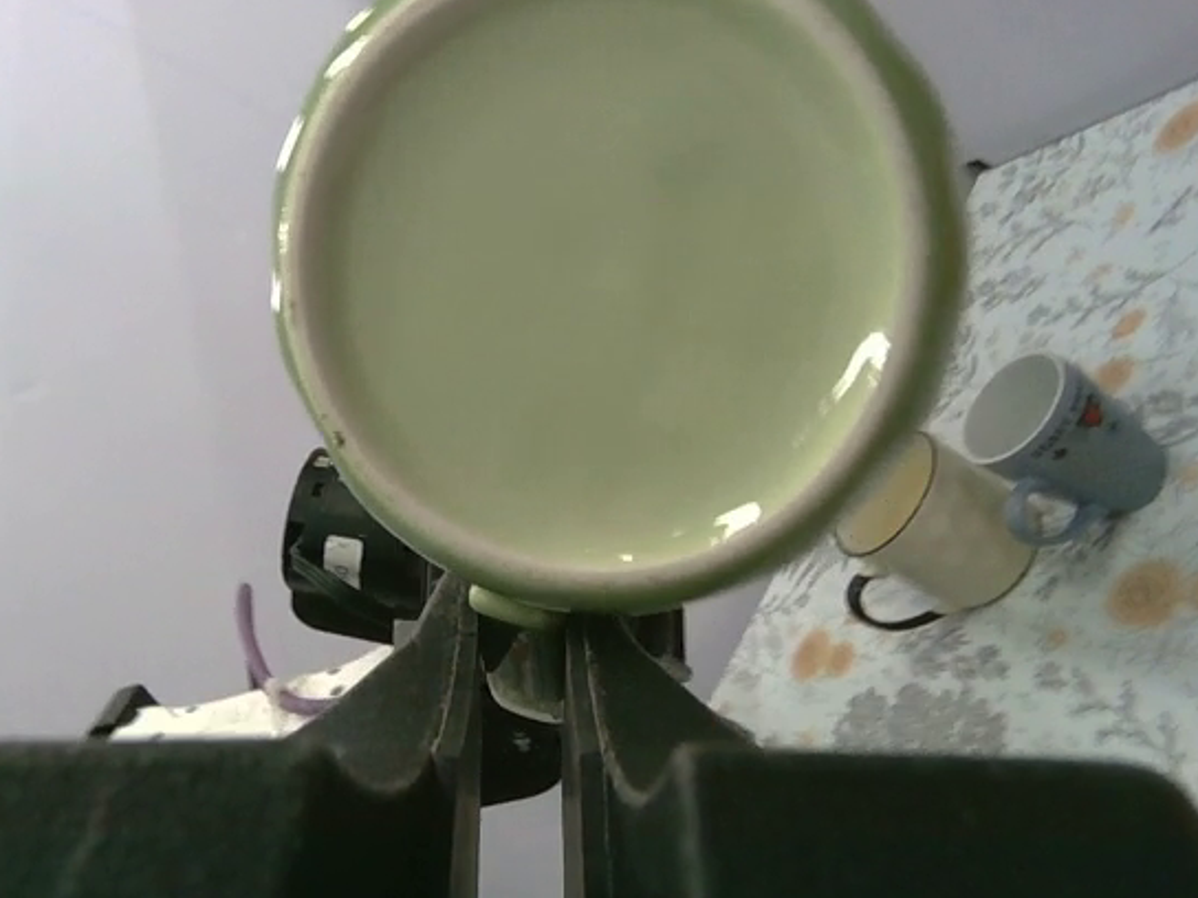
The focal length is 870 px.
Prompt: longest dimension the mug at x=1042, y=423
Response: 9.4 centimeters.

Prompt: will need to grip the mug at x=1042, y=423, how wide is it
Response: 6.7 centimeters.

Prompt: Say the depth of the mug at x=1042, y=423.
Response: 42.9 centimeters.

